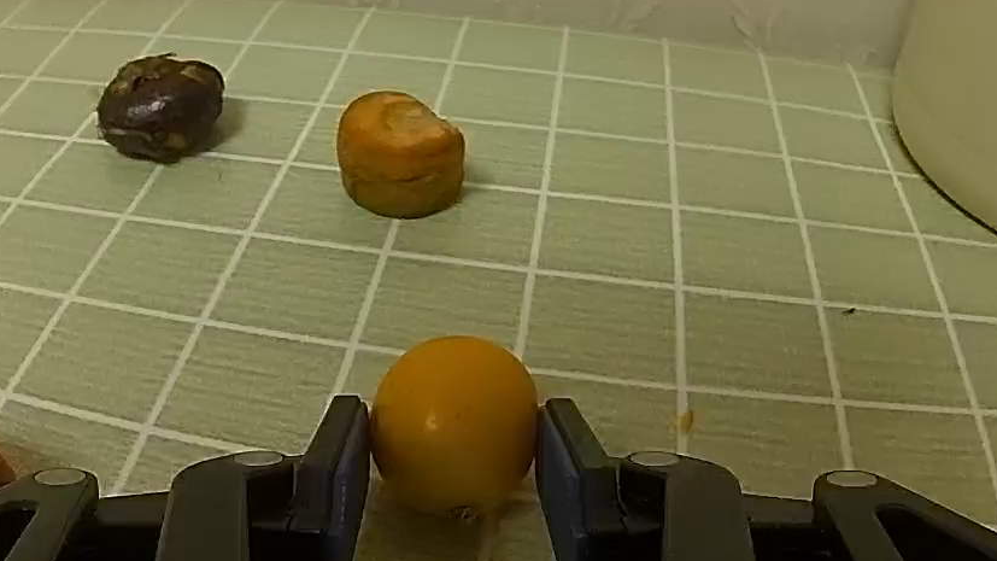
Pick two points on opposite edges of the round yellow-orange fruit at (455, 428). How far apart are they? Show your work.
Physical size: about 3.0 cm
Endpoints: (455, 335), (455, 516)
Size in pixels = 516 - 335 = 181 px
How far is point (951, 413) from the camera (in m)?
0.19
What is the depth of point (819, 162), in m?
0.28
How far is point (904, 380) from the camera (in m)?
0.20
